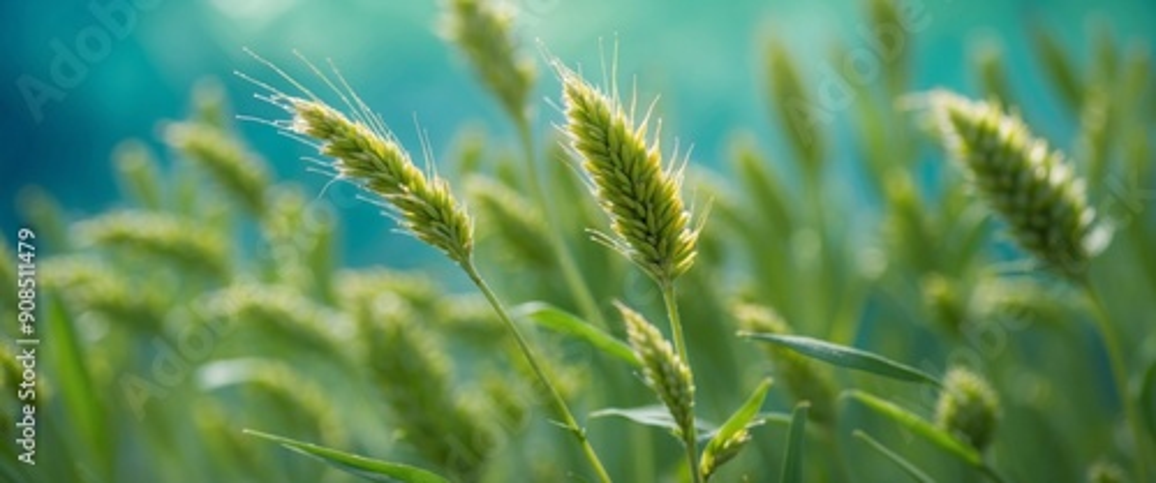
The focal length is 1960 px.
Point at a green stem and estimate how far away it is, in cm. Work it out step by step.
Pixel: (556, 232)
Opposite edges: (516, 119), (599, 327)
Size in pixels = sqrt((599 - 516)^2 + (327 - 119)^2) = 224 px
Physical size ≈ 10.0 cm
Depth = focal length * physical size / size in pixels = 1960 * 10.0 / 224 = 87.5 cm
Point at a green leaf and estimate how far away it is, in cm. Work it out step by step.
Pixel: (845, 357)
Opposite edges: (738, 333), (942, 384)
Size in pixels = sqrt((942 - 738)^2 + (384 - 333)^2) = 210 px
Physical size ≈ 6.8 cm
Depth = focal length * physical size / size in pixels = 1960 * 6.8 / 210 = 63.5 cm
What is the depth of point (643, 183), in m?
0.603
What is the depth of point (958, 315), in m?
0.933
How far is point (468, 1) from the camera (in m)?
0.925
